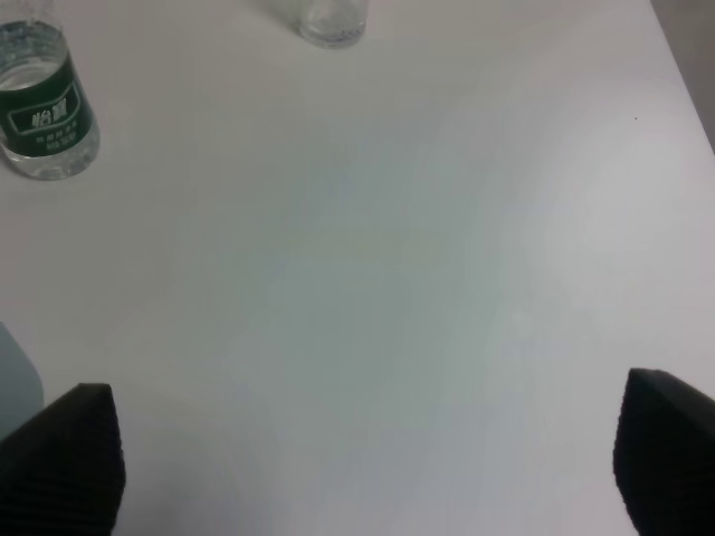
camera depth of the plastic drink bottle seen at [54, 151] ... 0.355 m
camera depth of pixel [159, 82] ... 0.438 m
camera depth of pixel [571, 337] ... 0.355 m
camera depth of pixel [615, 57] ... 0.493 m
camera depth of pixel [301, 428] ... 0.315 m
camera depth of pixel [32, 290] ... 0.343 m
